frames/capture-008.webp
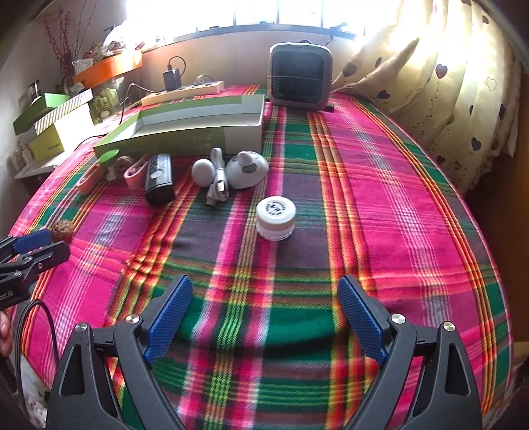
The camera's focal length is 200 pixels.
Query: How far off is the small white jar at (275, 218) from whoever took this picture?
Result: Roughly 13.1 centimeters.
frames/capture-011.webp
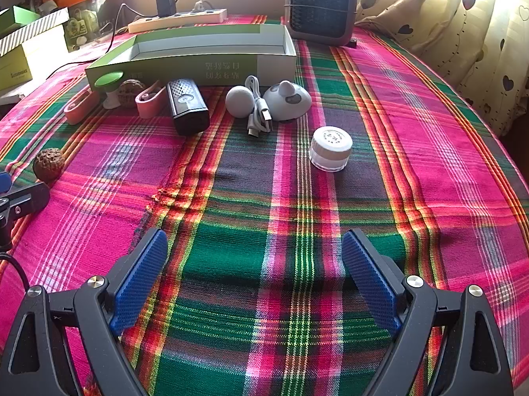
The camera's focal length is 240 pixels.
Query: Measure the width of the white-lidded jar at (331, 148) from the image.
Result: Roughly 2.7 centimeters.
